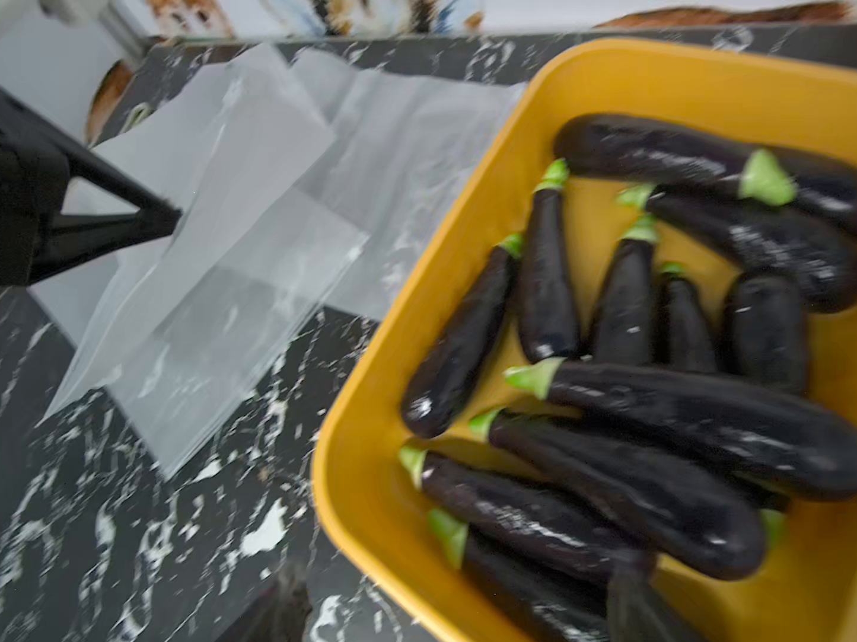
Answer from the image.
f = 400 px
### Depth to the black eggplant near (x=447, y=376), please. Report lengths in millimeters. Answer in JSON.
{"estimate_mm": 256}

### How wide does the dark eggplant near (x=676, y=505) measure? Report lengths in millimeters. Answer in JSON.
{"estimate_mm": 39}

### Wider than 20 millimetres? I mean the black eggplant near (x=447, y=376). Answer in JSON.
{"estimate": true}

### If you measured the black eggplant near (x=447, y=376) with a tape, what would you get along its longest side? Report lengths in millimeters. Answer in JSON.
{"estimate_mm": 134}

